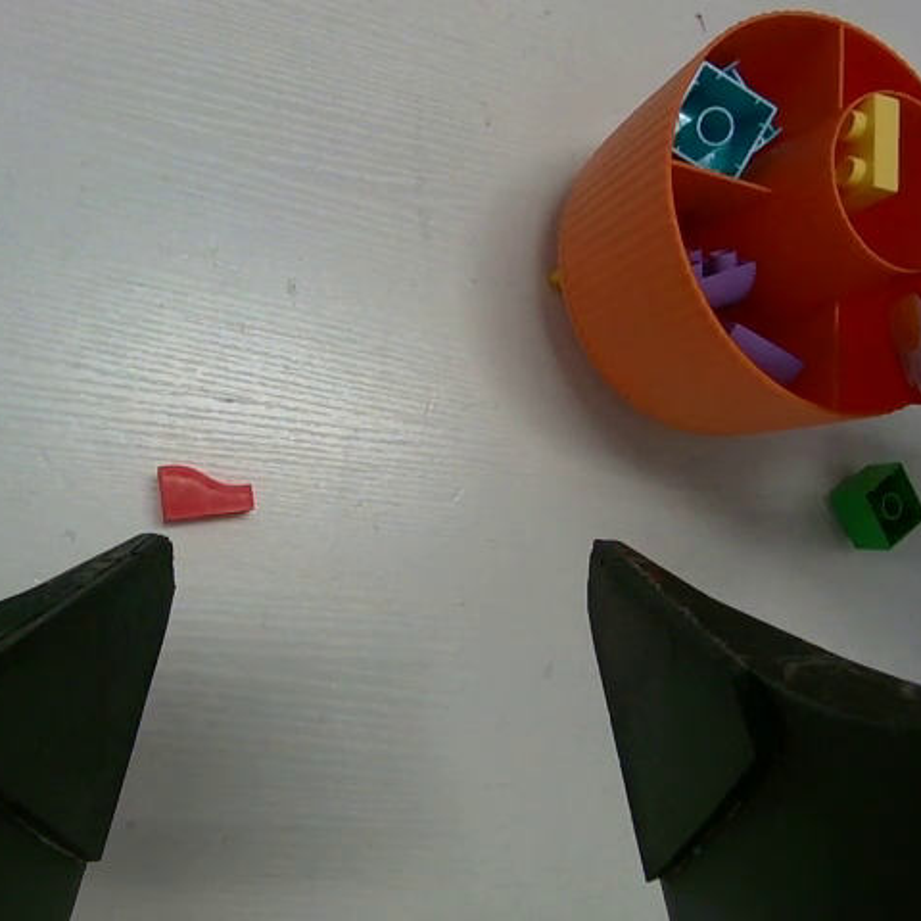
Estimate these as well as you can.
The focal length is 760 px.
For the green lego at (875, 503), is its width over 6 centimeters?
No.
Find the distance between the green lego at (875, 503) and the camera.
Around 36.4 centimeters.
